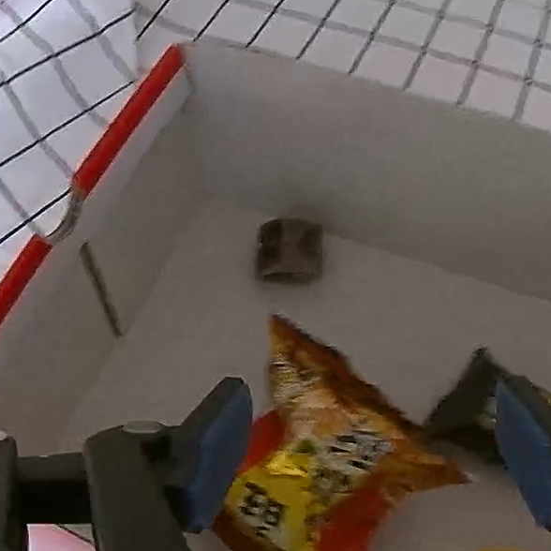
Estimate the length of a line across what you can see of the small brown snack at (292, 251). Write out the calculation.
Physical span ≈ 3.5 cm
Opposite edges: (255, 251), (323, 251)
Apparent span = 323 - 255 = 68 px
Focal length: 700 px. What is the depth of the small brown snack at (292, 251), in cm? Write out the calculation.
Distance = focal length * physical span / apparent span = 700 * 3.5 / 68 = 36.0 cm
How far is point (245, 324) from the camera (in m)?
0.346
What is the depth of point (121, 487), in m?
0.077
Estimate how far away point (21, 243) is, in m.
0.363
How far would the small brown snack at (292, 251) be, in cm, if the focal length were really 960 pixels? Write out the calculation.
Distance = focal length * physical span / apparent span = 960 * 3.5 / 68 = 49.4 cm
